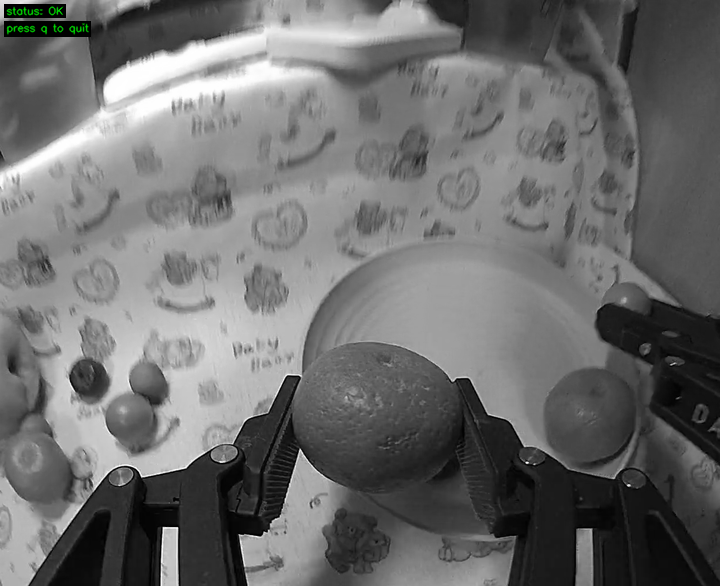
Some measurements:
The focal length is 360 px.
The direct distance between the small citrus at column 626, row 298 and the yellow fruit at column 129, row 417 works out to 26.4cm.
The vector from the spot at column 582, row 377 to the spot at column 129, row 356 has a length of 27.4cm.
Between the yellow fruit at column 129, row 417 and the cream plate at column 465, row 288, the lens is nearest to the yellow fruit.
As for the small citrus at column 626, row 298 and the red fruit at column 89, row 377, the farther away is the red fruit.
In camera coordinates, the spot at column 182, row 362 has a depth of 21.1cm.
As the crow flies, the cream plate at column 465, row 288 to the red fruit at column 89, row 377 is 25.9cm.
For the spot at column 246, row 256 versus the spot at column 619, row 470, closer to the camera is the spot at column 619, row 470.
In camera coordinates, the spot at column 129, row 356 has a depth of 21.0cm.
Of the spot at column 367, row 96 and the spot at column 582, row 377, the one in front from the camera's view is the spot at column 582, row 377.
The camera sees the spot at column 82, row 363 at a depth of 18.1cm.
